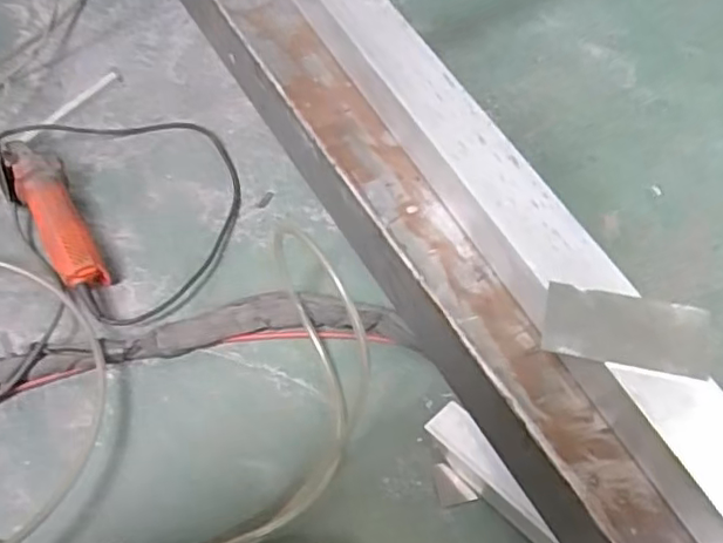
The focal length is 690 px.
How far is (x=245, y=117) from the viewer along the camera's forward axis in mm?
1064

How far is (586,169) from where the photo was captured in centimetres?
99.3

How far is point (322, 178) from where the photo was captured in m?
0.610

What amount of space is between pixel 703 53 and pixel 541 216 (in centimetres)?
76.3

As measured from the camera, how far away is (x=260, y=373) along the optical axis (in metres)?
0.893

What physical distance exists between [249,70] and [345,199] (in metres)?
0.188

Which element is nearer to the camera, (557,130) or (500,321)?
(500,321)

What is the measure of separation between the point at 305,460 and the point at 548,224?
0.475m

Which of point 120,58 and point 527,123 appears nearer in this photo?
point 527,123

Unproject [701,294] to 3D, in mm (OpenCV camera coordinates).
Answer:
(438, 30, 903)

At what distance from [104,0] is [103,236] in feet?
1.625

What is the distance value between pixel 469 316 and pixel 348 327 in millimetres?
411

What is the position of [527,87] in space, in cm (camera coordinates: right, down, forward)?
(25.7, -28.4, 108.2)

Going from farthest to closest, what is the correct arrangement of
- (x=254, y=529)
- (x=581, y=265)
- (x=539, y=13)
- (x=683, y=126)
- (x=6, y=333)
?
(x=539, y=13) > (x=683, y=126) > (x=6, y=333) > (x=254, y=529) > (x=581, y=265)

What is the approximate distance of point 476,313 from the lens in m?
0.503

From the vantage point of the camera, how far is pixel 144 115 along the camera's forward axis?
1.080 meters

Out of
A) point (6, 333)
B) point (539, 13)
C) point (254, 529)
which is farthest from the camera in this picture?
point (539, 13)

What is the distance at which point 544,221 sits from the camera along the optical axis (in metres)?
0.481

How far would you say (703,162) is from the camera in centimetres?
99.0

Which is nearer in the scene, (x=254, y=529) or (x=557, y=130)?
(x=254, y=529)

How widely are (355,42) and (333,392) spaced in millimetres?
443

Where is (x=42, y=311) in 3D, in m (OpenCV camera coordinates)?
(-0.434, 0.054, 0.934)

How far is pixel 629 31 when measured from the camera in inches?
42.98
